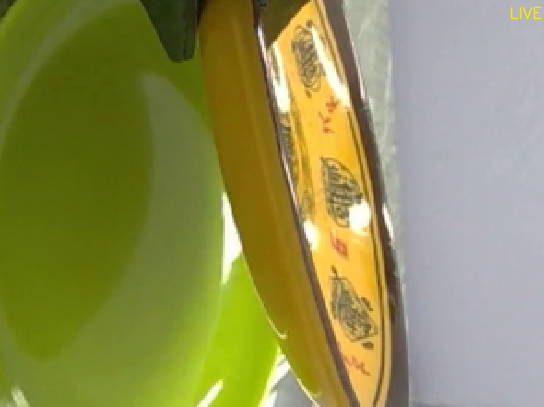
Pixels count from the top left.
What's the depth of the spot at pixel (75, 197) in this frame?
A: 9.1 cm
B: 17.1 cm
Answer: B
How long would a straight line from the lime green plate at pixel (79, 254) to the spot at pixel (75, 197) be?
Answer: 1.4 cm
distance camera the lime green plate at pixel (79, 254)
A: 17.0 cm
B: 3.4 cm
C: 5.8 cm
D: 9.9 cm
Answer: A
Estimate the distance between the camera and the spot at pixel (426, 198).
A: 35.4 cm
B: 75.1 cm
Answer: B
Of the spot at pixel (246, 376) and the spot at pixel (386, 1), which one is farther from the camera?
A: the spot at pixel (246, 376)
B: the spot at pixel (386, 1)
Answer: B
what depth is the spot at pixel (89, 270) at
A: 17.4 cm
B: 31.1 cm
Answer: A
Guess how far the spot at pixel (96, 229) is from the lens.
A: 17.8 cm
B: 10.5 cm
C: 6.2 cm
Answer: A
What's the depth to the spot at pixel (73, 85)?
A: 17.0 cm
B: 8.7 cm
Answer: A
